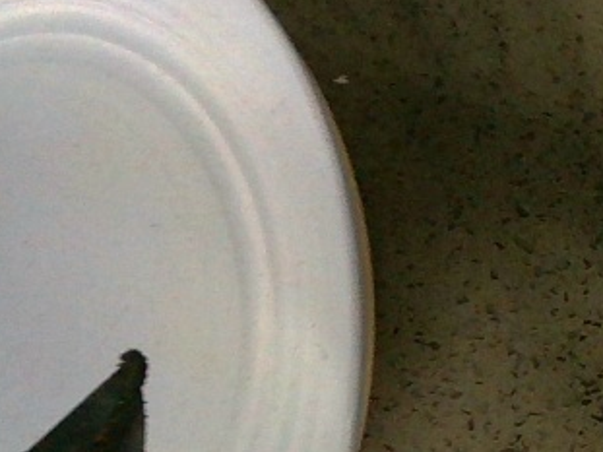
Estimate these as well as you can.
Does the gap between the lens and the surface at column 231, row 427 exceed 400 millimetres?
no
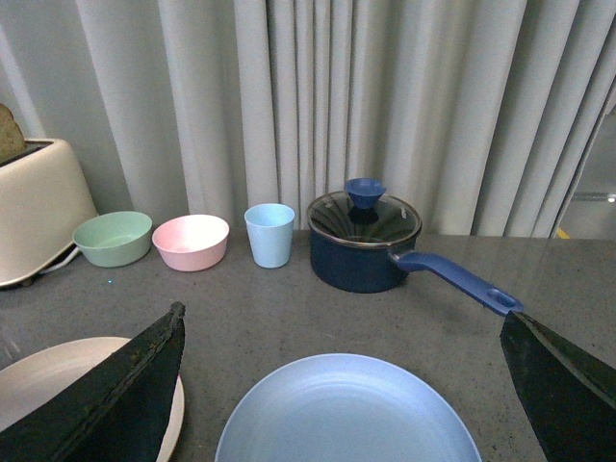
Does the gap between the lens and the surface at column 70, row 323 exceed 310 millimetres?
yes
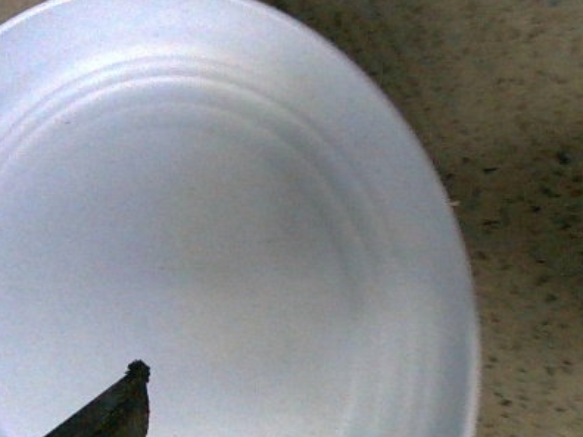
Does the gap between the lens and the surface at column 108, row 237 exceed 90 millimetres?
yes
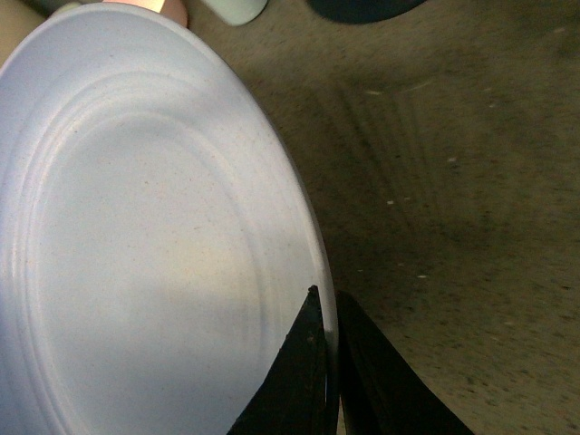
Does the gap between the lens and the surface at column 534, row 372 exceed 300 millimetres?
no
